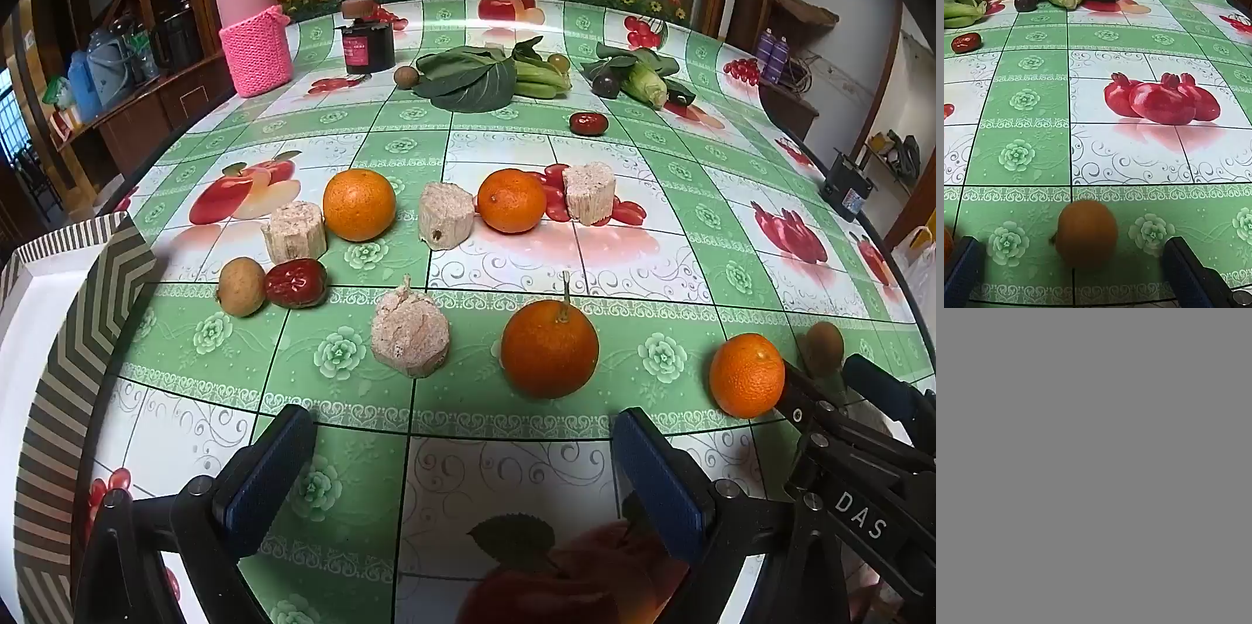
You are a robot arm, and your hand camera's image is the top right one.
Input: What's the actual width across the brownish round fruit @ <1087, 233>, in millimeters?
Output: ~25 millimeters
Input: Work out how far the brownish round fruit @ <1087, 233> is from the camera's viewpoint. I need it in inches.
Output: ~4.0 inches
